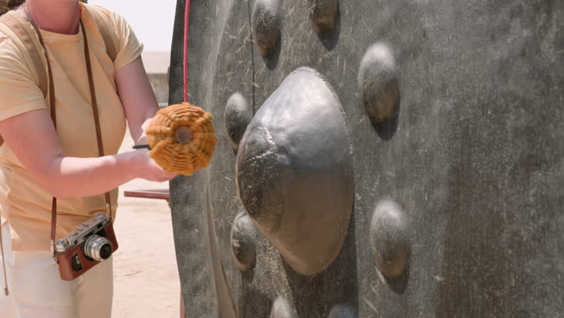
the vintage film camera depth (from camera) = 2.5 metres
distance from camera to the brown leather camera strap at pixel (53,118) = 2.4 metres
